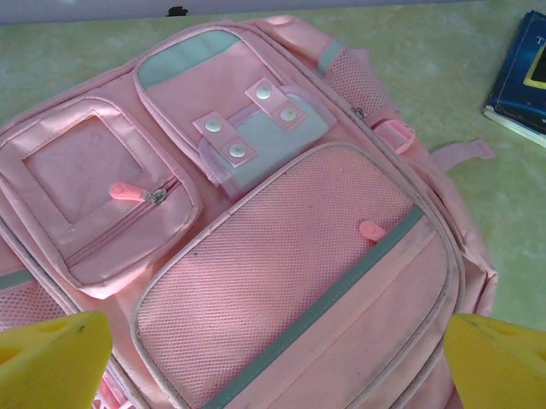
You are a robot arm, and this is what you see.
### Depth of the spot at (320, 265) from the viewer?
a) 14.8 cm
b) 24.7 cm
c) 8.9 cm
b

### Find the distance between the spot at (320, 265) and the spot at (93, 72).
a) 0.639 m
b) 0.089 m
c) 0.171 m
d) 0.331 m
d

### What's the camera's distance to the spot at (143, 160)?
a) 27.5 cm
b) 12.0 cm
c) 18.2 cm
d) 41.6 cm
a

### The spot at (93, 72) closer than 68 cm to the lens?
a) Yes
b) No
a

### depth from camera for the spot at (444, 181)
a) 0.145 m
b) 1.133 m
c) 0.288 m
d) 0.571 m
c

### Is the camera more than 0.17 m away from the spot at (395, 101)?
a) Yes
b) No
a

